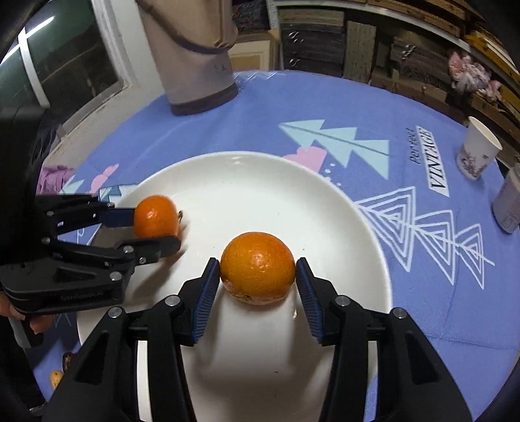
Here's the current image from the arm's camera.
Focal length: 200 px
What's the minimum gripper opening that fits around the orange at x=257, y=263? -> 4.3 centimetres
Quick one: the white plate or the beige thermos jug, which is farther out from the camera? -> the beige thermos jug
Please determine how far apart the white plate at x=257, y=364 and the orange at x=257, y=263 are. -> 7.7 centimetres
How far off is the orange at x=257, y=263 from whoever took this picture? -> 10.1 centimetres
